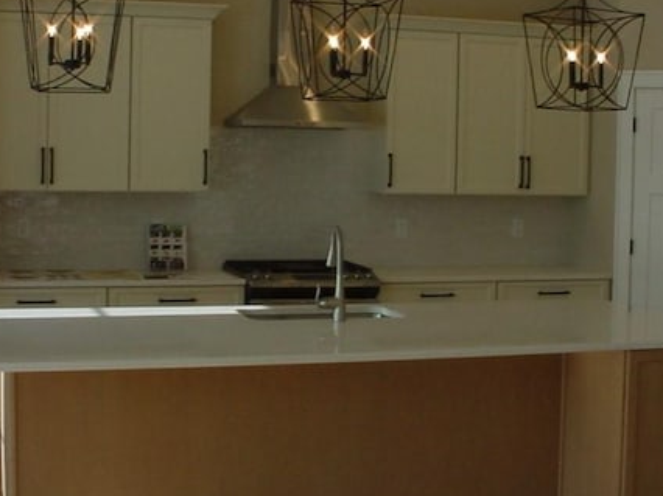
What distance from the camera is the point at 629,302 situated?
706 centimetres

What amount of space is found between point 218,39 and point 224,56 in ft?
0.34

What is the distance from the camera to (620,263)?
705 cm

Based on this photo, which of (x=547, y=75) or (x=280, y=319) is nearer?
(x=280, y=319)

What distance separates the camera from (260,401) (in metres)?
4.54

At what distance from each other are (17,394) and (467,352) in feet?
5.20

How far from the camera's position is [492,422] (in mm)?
4837

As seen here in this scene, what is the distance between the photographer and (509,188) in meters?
7.13

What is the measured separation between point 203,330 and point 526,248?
3.60 metres

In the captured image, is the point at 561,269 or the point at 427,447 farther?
the point at 561,269

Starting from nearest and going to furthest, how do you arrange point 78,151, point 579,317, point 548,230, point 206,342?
point 206,342
point 579,317
point 78,151
point 548,230

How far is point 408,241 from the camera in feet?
24.1

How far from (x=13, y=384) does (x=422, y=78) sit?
345 cm

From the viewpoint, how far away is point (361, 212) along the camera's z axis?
23.8ft

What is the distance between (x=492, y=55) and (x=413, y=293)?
149cm

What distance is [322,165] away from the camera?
23.4ft

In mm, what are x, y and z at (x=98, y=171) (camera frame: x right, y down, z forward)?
(-1240, -407, 6425)

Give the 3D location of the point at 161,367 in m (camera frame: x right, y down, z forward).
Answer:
(-0.55, 0.39, 3.93)

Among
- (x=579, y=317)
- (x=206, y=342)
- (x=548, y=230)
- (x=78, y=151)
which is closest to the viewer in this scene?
(x=206, y=342)

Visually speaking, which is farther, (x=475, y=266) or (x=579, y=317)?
(x=475, y=266)

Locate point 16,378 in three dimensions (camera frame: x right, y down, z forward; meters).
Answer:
(-1.11, 0.46, 4.26)

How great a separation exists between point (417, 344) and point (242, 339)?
2.02 feet

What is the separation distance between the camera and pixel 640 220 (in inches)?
276
